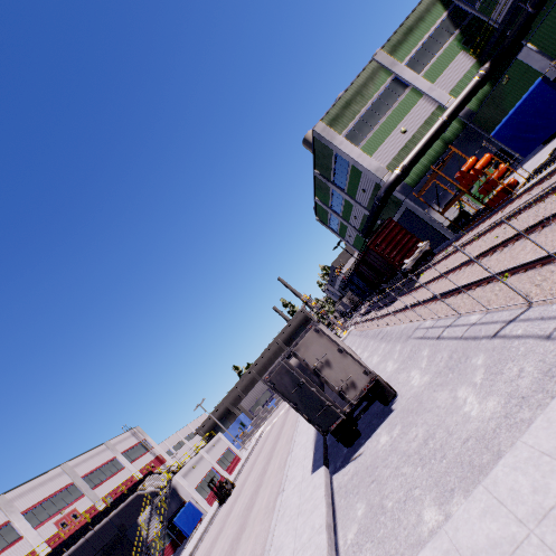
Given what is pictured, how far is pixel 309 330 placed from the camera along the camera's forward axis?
12.3 meters

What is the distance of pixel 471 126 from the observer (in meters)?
30.7

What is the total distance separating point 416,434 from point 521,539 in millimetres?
5509

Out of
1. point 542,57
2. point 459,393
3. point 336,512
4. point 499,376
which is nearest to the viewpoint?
point 499,376

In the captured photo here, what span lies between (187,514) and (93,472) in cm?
1491

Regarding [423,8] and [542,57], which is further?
[423,8]

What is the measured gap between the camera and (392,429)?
35.3 feet

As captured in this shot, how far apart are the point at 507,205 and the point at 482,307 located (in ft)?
35.2

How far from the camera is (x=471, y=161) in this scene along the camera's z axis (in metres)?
22.1

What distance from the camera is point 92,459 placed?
41.1 m

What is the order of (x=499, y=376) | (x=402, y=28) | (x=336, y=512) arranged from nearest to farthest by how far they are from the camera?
(x=499, y=376), (x=336, y=512), (x=402, y=28)

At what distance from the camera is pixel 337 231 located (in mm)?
53831

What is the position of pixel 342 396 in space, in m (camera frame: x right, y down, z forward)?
(2.19, 4.04, 11.89)

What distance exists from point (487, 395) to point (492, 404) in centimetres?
38

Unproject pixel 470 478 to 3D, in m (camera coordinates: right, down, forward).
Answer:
(3.30, 3.46, 6.01)

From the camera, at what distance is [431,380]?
435 inches

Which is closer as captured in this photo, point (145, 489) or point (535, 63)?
point (535, 63)

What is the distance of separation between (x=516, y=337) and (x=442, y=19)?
115ft

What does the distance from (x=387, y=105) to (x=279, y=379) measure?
1124 inches

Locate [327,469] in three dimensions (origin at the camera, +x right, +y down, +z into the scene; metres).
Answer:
(1.71, 6.69, 12.09)

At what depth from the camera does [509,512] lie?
4.16 m

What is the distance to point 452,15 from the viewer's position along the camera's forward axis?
32555 mm

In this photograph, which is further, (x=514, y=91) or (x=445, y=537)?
(x=514, y=91)
